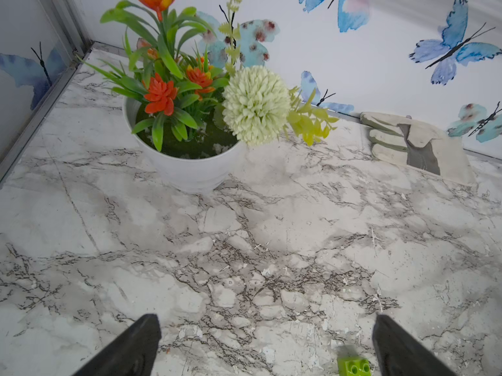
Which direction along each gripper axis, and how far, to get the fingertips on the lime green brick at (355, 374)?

10.9cm right; 20.0cm down; 8.1cm forward

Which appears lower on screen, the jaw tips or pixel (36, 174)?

the jaw tips

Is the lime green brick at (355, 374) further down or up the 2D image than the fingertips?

down

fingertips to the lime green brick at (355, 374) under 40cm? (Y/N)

Y

